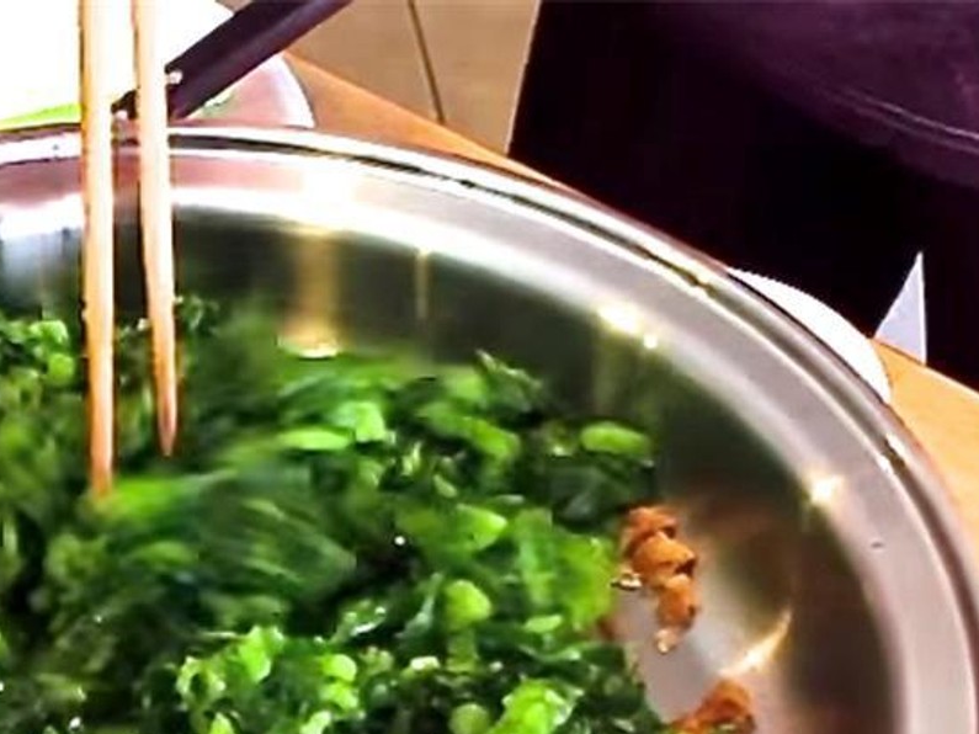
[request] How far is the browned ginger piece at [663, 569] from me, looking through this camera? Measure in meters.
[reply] 0.642
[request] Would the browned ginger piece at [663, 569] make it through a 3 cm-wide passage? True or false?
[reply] true
